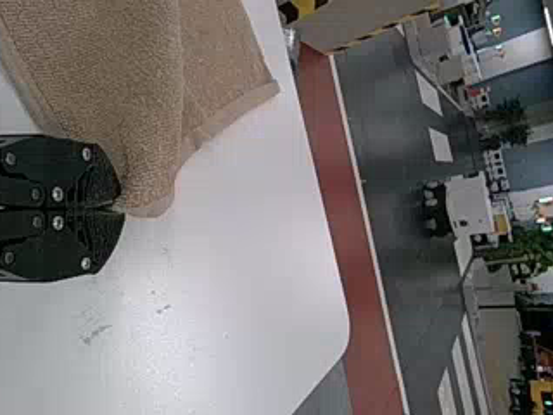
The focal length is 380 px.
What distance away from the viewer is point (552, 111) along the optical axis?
11944mm

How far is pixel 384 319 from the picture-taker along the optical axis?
2.896 m

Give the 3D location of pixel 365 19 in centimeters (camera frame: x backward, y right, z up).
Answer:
(-241.1, 56.0, 119.2)

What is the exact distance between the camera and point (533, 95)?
12.016 meters

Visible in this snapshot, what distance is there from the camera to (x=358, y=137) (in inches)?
124.85

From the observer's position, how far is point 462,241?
267.80 inches

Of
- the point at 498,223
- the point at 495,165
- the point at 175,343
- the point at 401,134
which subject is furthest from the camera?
the point at 495,165

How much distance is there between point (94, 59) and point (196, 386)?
0.218 metres

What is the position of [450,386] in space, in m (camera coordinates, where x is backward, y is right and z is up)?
(-4.135, 1.848, -1.915)

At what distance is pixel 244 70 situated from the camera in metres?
0.369

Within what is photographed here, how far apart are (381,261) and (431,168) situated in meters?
3.113

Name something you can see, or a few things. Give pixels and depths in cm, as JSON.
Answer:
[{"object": "towel", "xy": [135, 95], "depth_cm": 21.7}]

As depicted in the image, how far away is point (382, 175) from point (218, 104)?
3419 millimetres

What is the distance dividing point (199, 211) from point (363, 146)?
3105 mm

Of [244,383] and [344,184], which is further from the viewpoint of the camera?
[344,184]

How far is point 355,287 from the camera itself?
2.542m

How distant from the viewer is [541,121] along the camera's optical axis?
39.813 feet

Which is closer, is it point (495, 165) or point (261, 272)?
point (261, 272)
